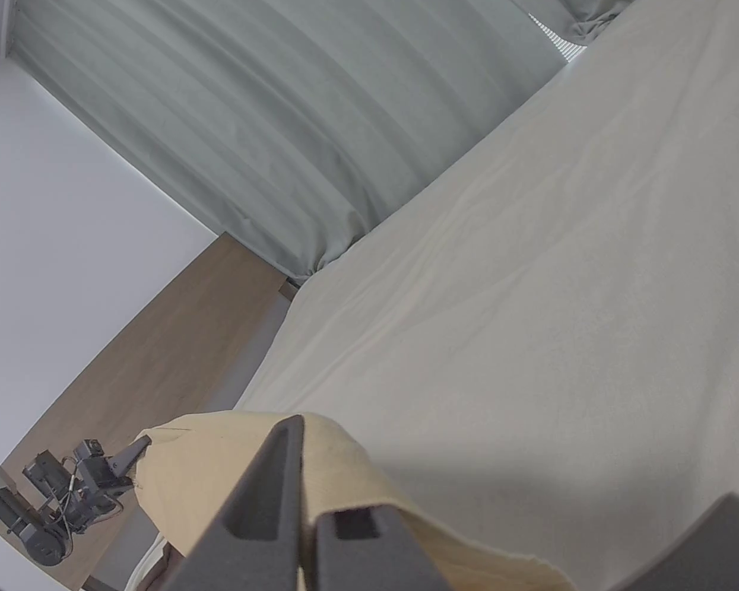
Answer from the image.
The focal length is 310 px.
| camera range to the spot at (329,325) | 858 mm |
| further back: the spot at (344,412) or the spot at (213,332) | the spot at (213,332) |
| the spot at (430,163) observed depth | 1038 mm |
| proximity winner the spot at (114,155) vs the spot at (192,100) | the spot at (192,100) |
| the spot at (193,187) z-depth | 1224 mm |
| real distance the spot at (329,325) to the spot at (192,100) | 1066 mm |
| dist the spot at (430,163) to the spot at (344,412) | 878 mm |
